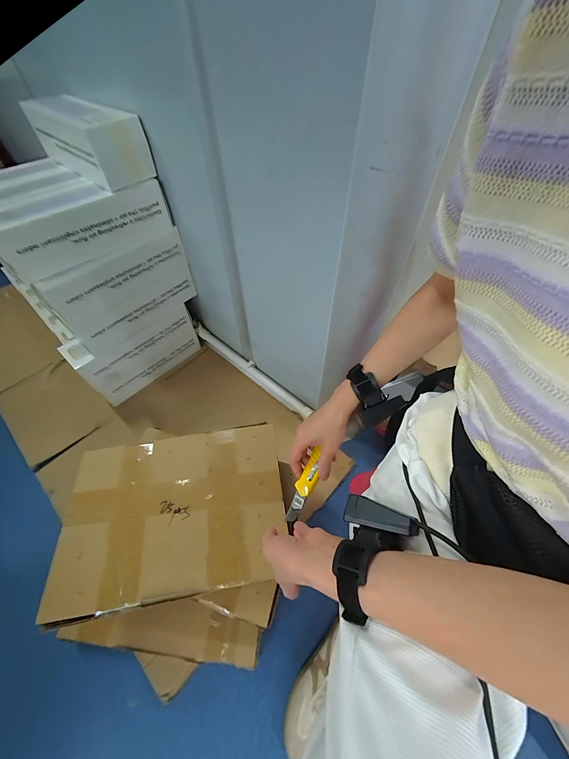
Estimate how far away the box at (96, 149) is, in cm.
64.2
